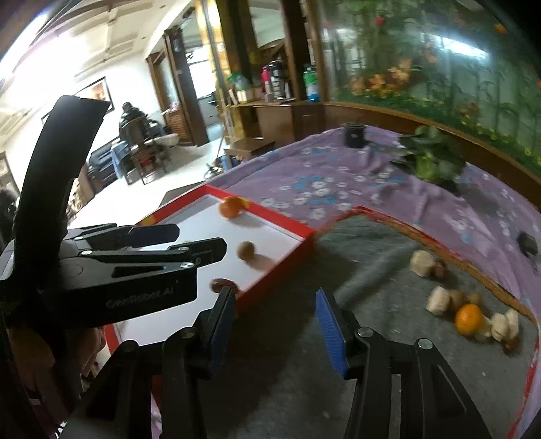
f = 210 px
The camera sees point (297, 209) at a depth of 0.34 m.
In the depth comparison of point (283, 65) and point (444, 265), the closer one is point (444, 265).
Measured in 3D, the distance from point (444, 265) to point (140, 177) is 3.49 m.
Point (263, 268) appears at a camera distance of 0.24 m.
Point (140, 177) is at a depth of 2.66 m.
